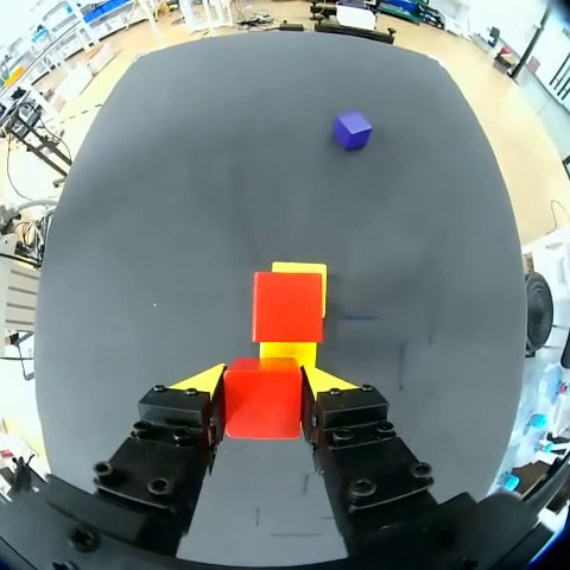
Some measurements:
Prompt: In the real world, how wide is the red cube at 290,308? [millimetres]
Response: about 30 mm

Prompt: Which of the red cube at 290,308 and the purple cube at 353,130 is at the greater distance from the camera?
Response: the purple cube

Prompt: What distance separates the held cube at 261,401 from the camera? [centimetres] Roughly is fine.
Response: about 9 cm

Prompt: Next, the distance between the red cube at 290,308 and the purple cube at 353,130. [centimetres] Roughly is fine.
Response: about 22 cm

